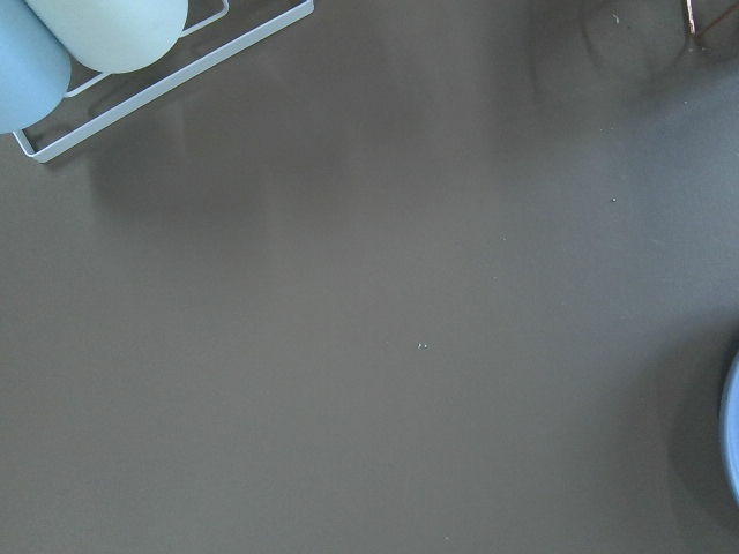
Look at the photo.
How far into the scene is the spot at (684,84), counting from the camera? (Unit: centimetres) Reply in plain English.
The z-distance from the camera to the spot at (684,84) is 39.7 centimetres.
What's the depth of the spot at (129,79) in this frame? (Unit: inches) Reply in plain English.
From where the picture was taken, the spot at (129,79) is about 14.9 inches away.
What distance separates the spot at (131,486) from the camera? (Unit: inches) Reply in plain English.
The spot at (131,486) is at a depth of 14.0 inches.
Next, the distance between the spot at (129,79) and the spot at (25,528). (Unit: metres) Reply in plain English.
Measured point to point, the spot at (129,79) and the spot at (25,528) are 0.311 metres apart.
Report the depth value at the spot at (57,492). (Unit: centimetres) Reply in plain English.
The distance between the lens and the spot at (57,492) is 35.4 centimetres.
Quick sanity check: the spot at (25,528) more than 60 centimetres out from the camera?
no
